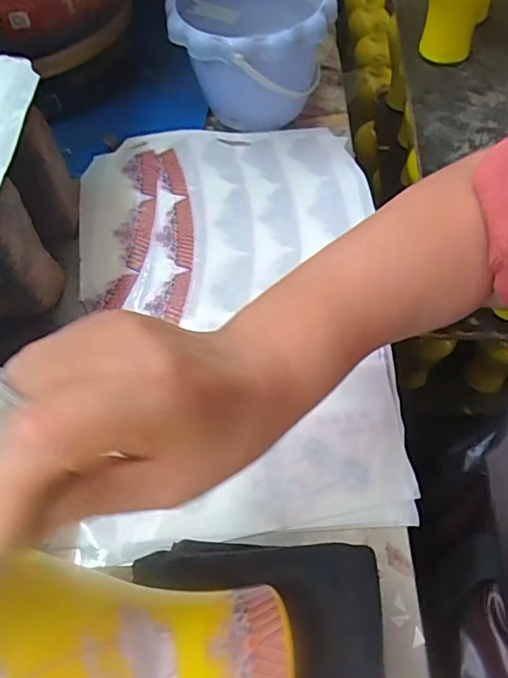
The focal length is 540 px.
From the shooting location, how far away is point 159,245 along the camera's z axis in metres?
0.510

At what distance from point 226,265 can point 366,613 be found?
12.11 inches

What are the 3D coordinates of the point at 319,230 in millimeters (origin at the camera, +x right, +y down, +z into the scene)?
(62, -102, 507)

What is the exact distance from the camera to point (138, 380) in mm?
175

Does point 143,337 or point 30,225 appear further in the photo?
point 30,225

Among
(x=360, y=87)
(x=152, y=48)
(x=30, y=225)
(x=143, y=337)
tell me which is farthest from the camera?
(x=360, y=87)

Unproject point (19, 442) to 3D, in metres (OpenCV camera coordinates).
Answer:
(-0.066, 0.029, 0.157)

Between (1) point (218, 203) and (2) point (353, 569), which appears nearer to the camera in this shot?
(2) point (353, 569)

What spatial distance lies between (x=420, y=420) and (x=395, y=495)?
682 mm

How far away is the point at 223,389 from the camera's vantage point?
0.664ft

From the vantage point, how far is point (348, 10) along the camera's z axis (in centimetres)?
166.2

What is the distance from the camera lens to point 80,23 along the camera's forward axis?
502 mm

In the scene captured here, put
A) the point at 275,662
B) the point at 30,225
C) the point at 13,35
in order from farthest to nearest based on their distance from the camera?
the point at 13,35, the point at 30,225, the point at 275,662

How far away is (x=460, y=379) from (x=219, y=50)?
740mm

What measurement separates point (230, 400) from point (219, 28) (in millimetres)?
519

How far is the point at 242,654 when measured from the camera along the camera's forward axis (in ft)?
0.755

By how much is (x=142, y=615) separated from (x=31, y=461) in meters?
0.112

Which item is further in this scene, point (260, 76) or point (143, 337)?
point (260, 76)

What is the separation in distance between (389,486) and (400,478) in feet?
0.034

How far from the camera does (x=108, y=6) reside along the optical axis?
51.4 centimetres

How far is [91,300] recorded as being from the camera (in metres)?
0.478

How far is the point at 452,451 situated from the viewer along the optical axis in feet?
1.546

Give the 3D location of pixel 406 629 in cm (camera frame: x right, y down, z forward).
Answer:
(9.4, 18.0, 32.8)
